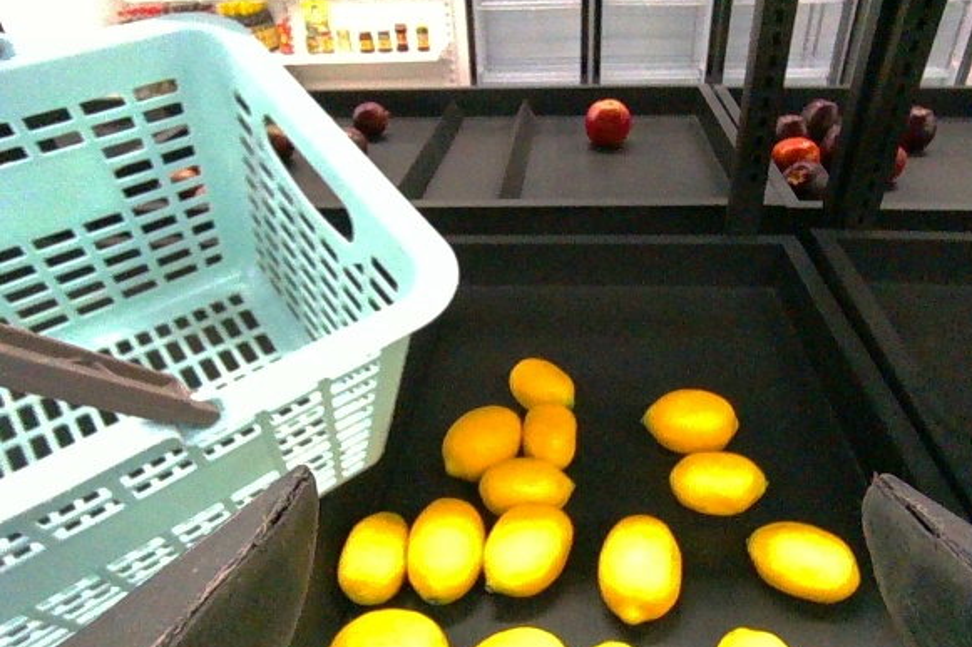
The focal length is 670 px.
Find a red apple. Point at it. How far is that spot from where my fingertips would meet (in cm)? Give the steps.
Where the fingertips would meet: at (588, 495), depth ≈ 10.0 cm
Red apple: at (606, 122), depth ≈ 134.3 cm
Forward = object depth - fingertip depth = 134.3 - 10.0 = 124.3 cm
Right of the fingertips ≈ 13.4 cm
Down from the fingertips ≈ -47.3 cm
Distance = √(forward² + right² + down²) = √(124.3² + 13.4² + (-47.3)²) = 133.7 cm
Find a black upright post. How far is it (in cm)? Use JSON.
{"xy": [763, 71], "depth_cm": 82.2}
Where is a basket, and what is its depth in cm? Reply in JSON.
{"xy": [201, 323], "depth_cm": 49.0}
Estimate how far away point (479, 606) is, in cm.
53.0
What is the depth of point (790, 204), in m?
0.956
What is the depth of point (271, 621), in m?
0.085
